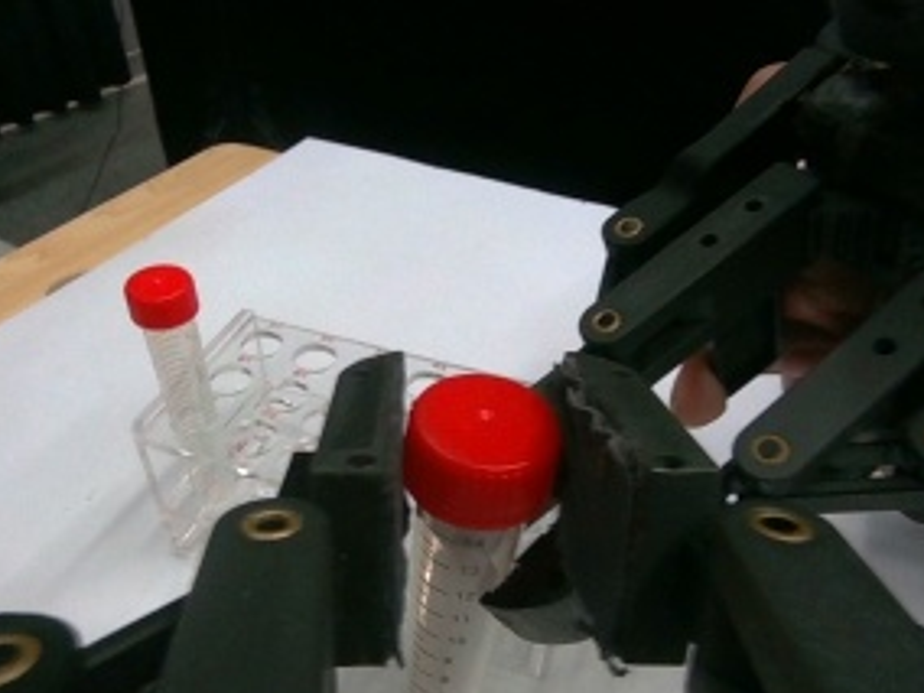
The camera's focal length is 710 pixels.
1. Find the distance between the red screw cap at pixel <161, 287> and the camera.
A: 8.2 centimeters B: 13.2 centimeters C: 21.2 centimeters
C: 21.2 centimeters
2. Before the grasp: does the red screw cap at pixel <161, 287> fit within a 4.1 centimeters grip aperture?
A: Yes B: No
A: Yes
